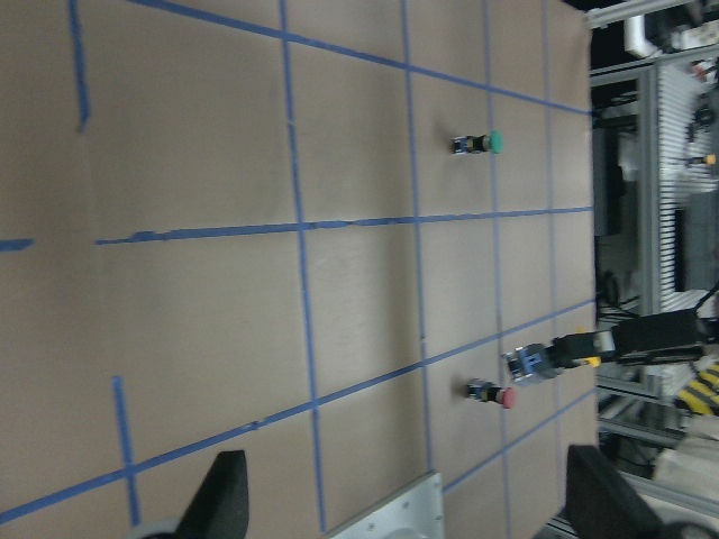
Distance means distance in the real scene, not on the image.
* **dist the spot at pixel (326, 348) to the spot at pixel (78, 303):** 0.324 m
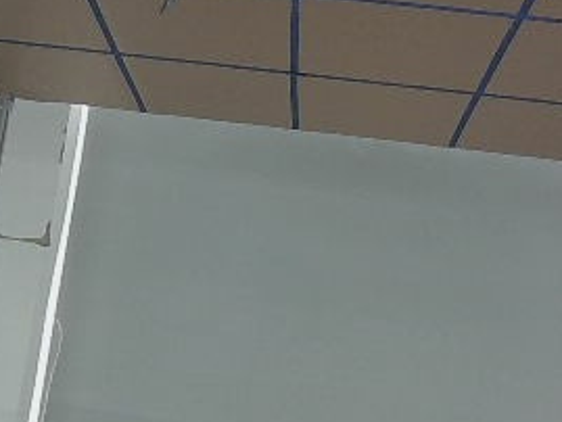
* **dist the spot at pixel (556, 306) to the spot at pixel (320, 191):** 0.693 m
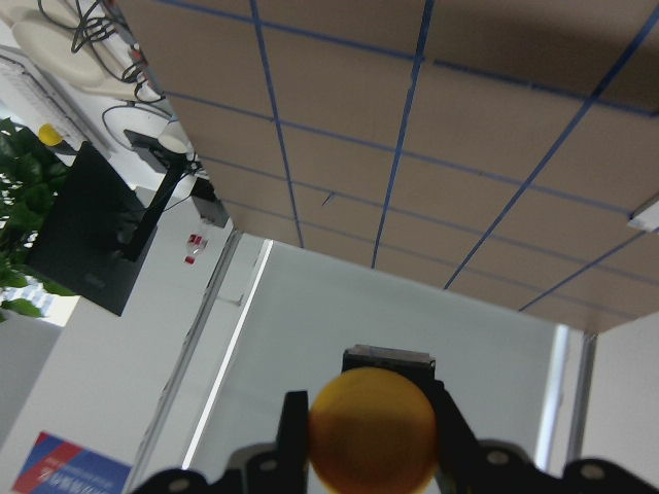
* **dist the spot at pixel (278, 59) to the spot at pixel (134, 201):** 0.814 m
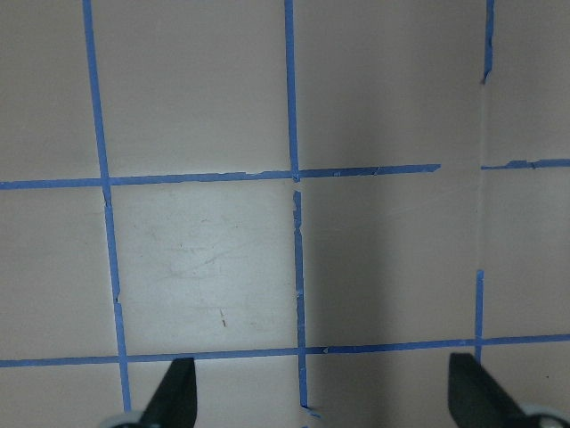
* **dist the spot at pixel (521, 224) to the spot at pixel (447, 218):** 0.099 m
